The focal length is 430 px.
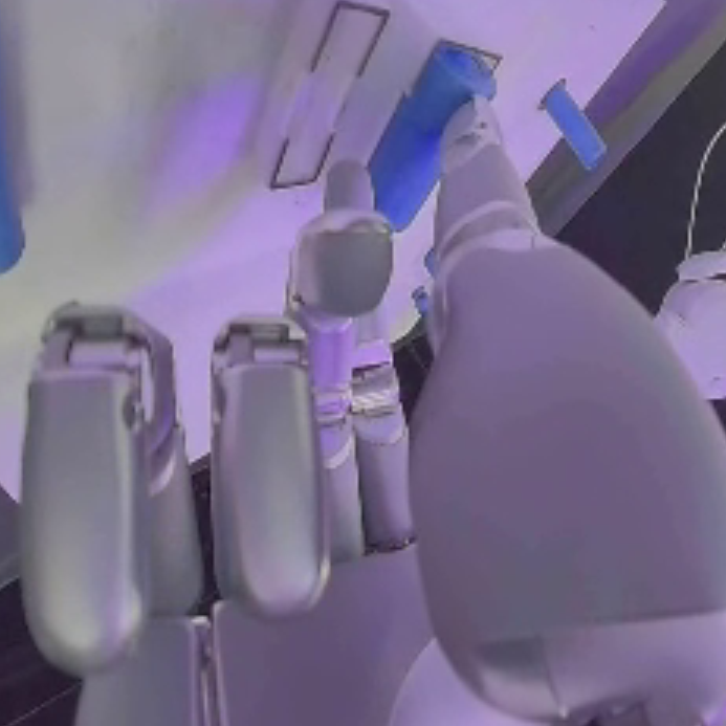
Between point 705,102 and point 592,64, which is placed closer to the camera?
point 592,64

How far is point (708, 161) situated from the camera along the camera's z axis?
0.491m

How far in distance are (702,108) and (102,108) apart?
2.495 feet

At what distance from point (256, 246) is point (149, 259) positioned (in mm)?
46

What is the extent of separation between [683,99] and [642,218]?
0.179 m

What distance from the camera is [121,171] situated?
3.95 inches

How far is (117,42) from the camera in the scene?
73 mm

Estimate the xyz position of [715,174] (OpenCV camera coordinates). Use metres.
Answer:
(0.552, -0.228, 0.487)

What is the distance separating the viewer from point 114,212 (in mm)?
109

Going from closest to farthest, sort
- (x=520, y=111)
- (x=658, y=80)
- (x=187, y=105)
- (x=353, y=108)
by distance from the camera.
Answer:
(x=187, y=105)
(x=353, y=108)
(x=520, y=111)
(x=658, y=80)

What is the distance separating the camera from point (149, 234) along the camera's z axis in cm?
12.5

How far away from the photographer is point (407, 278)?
1.023 feet

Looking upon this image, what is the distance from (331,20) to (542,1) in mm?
112

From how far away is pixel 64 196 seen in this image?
9.4 cm

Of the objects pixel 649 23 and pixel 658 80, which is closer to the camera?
pixel 649 23

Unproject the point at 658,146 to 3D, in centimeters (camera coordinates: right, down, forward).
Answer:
(47.7, -27.7, 53.9)

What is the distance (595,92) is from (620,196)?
43.8 centimetres

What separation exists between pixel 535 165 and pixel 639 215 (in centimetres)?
43.1

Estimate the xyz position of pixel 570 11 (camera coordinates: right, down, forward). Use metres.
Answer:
(0.096, -0.134, 0.156)

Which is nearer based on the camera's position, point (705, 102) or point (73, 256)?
point (73, 256)

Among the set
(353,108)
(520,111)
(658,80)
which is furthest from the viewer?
(658,80)

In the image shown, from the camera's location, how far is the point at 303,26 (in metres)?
0.098

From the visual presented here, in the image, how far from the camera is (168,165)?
0.358ft
